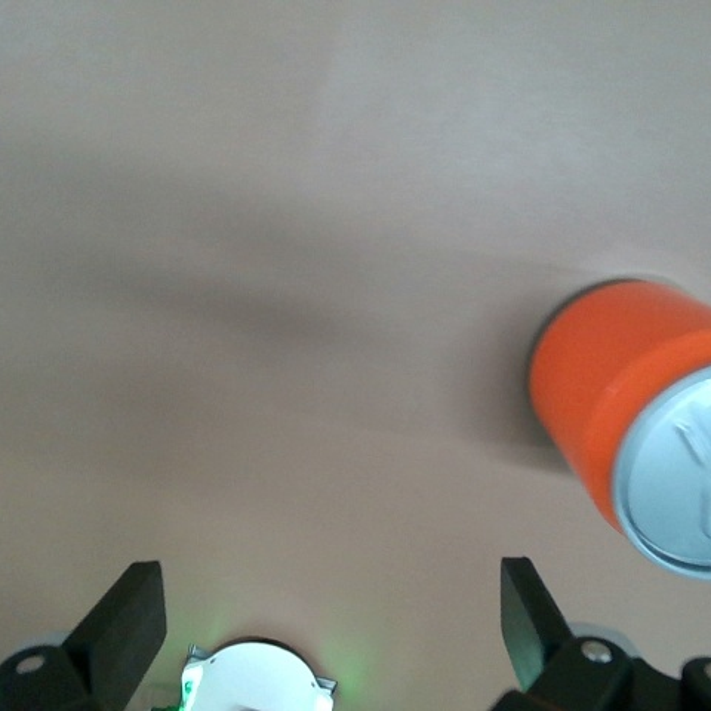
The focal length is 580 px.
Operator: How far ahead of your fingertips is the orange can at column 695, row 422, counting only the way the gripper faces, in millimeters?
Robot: About 196 millimeters
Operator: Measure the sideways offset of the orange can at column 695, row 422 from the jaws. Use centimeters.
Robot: 21.9 centimeters to the right
